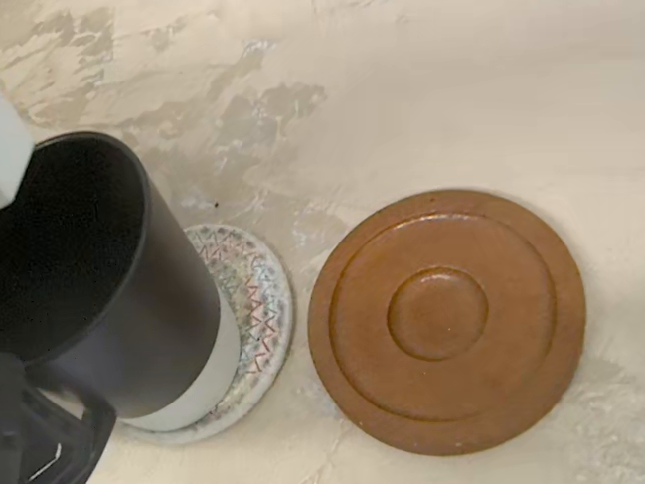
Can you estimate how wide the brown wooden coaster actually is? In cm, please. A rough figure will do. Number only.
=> 11
